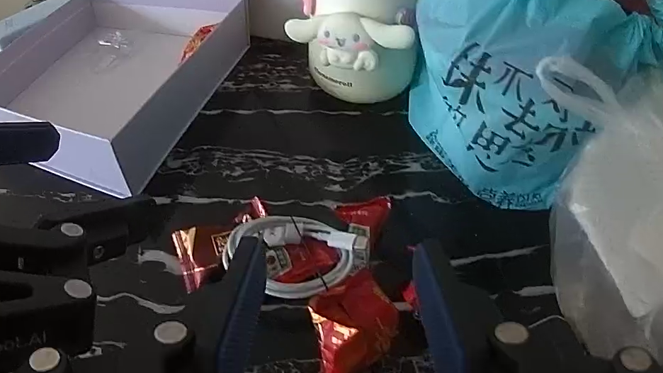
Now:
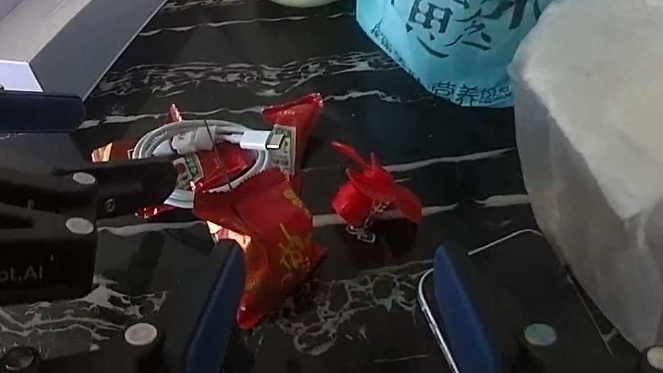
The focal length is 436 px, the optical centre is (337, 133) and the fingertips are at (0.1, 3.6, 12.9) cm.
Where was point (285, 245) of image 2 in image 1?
[379, 334]
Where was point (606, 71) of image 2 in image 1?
[631, 207]
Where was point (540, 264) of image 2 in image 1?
[561, 341]
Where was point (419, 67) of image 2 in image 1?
[471, 177]
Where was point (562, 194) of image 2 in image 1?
[588, 294]
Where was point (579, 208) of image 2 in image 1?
[600, 304]
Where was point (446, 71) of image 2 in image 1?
[493, 181]
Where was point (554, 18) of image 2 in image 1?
[593, 158]
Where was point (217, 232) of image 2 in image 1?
[323, 322]
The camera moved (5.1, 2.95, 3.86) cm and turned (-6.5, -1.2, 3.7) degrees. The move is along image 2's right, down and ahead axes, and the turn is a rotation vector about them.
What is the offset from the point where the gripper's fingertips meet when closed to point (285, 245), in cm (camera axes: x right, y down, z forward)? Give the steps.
Same point in image 1: (379, 334)
Lens distortion: significant, but it mostly cancels in the depth
With the camera's turn undone = (379, 334) rotated by (6.5, 1.2, -3.7) degrees = (397, 274)
Parallax in x = 397 - 285 = 112 px
Pixels from centre = 397 - 337 = 60 px
Depth = (focal length × move right - pixels from centre × move ahead) / parallax = (436 × 5.1 - 60 × 3.86) / 112 = (2223.6 - 231.6) / 112 = 1992 / 112 = 17.8 cm
Right of the camera = (x - centre x) × depth / focal length = (285 - 337) × 17.8 / 436 = -2.1 cm
Down from the camera = (y - centre y) × depth / focal length = (245 - 133) × 17.8 / 436 = 4.6 cm
From the fingertips = (right, down, depth) - fingertips = (-2.1, 4.6, 17.8) - (0.1, 3.6, 12.9) = (-2.2, 1.0, 4.9) cm
Between the fingers? no
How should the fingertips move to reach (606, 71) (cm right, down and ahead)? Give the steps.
Same point in image 1: (631, 207)
Lens distortion: too large to triangulate
Estimated depth ≈ 14.4 cm
Right of the camera ≈ 10.4 cm
Down from the camera ≈ -2.4 cm
From the fingertips = (right, down, depth) - fingertips = (10.4, -2.4, 14.4) - (0.1, 3.6, 12.9) = (10.3, -6.0, 1.5) cm
Between the fingers? no
